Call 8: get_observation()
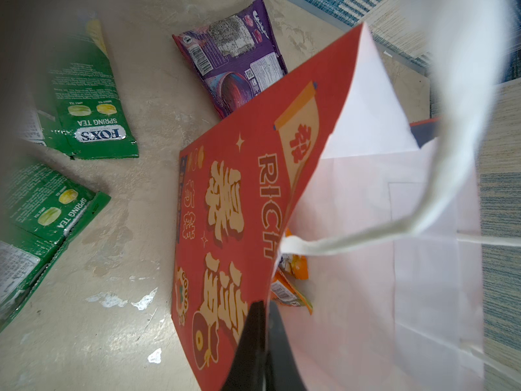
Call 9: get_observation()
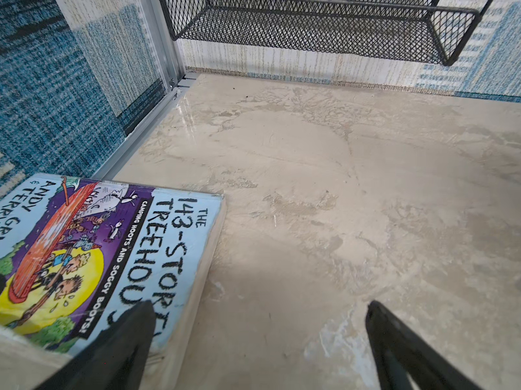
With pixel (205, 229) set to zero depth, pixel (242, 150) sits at 4 inches.
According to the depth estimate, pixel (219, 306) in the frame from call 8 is 5 inches from the camera.
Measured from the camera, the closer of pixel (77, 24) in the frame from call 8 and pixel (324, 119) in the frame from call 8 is pixel (324, 119) in the frame from call 8.
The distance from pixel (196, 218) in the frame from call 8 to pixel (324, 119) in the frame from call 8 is 6 inches.
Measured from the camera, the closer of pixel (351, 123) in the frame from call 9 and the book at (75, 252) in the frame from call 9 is the book at (75, 252) in the frame from call 9.
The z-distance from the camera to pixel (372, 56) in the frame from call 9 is 9 inches.
